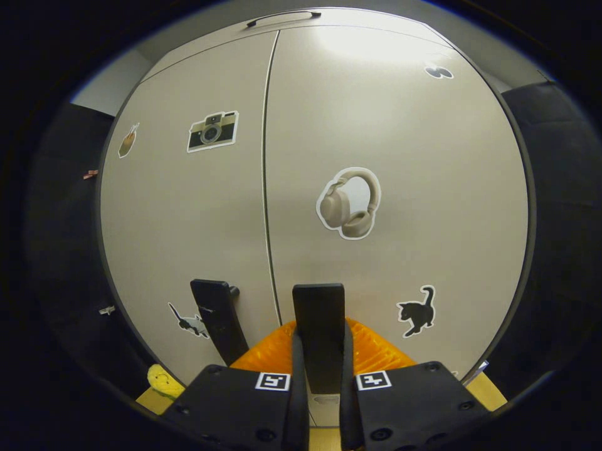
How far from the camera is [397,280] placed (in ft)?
0.430

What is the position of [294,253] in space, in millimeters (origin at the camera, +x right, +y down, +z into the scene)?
(-5, 22, 139)

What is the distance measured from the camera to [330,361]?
103 mm

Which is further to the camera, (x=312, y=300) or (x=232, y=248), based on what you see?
(x=232, y=248)

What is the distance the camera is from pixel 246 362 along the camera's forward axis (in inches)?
3.03

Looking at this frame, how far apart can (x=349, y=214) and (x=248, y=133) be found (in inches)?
4.03

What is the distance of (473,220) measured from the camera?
117 mm

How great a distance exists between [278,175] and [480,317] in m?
0.247

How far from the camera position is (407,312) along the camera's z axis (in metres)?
0.132

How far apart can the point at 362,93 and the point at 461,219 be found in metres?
0.137

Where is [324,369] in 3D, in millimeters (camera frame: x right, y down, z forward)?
(13, 111, 103)

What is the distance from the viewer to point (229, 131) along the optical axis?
13.7cm

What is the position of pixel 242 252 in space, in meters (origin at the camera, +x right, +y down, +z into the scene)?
(-0.044, 0.023, 0.144)

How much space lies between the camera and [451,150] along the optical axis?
114mm

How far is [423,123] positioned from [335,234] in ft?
0.398

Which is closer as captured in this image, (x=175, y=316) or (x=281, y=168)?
(x=281, y=168)

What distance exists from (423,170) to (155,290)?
282 millimetres

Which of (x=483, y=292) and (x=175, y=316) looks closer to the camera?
(x=483, y=292)

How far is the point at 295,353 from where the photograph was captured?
0.087 meters

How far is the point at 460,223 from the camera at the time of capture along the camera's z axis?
119mm
